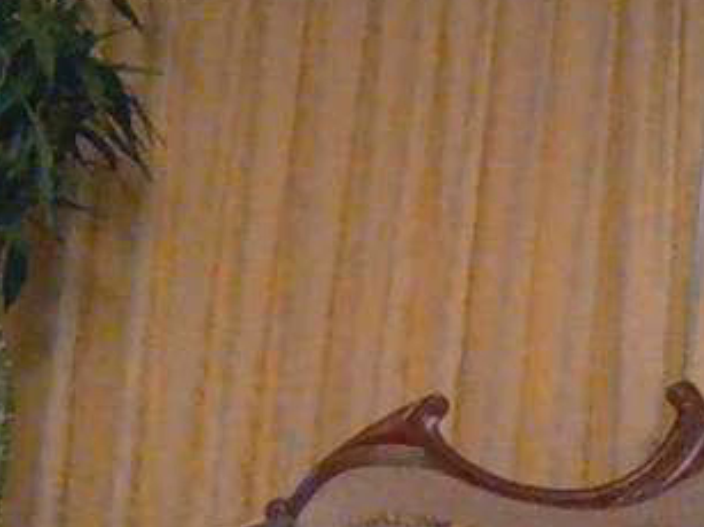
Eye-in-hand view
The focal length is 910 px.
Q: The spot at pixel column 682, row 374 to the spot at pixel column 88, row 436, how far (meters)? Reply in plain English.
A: The vector from the spot at pixel column 682, row 374 to the spot at pixel column 88, row 436 has a length of 1.642 meters.
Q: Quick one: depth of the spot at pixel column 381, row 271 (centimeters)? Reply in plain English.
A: The z-distance from the camera to the spot at pixel column 381, row 271 is 250.9 centimeters.
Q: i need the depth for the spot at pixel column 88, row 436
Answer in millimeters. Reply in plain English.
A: The z-distance from the camera to the spot at pixel column 88, row 436 is 2532 millimeters.
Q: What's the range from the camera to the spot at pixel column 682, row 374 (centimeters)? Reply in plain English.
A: The spot at pixel column 682, row 374 lies at roughly 241.4 centimeters from the camera.
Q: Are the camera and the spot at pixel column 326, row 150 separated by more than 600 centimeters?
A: No
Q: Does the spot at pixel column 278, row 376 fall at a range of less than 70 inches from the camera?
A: No
